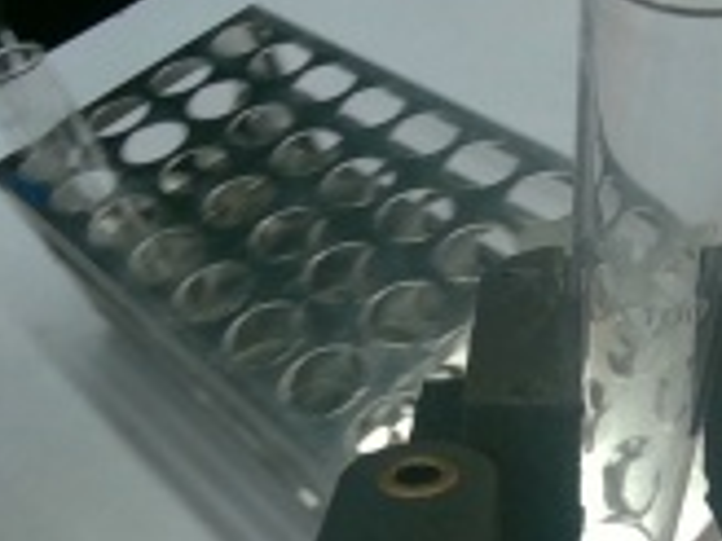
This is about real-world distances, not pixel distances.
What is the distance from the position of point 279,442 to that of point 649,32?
159mm

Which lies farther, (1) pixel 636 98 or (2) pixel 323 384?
(2) pixel 323 384

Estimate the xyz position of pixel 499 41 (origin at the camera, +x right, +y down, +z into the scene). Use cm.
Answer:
(6.2, -10.1, 42.8)

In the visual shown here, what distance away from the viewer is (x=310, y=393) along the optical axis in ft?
0.703

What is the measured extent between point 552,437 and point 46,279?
1.137 ft

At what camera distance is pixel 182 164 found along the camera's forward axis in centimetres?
28.9

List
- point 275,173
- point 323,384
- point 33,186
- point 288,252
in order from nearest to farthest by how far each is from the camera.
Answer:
point 323,384
point 288,252
point 275,173
point 33,186

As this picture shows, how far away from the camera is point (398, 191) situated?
9.91 inches

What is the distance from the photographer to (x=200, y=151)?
29.1 cm

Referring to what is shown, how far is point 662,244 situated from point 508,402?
0.020 m

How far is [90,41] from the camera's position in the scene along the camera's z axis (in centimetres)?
52.9

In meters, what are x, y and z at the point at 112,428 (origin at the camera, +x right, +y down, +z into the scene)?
(-0.078, 0.052, 0.330)

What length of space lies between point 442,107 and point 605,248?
0.194m

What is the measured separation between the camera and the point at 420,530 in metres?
0.066

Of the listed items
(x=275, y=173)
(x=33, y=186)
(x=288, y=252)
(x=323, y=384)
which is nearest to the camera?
(x=323, y=384)

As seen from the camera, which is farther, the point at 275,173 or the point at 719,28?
the point at 275,173

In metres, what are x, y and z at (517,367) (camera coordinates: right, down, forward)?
(0.014, 0.008, 0.082)

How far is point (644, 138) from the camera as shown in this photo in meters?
0.077

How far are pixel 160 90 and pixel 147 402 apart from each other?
10.0cm

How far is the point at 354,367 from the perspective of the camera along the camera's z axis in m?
0.215

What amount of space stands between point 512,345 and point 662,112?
24 millimetres

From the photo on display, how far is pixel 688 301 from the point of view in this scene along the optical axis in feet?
0.274
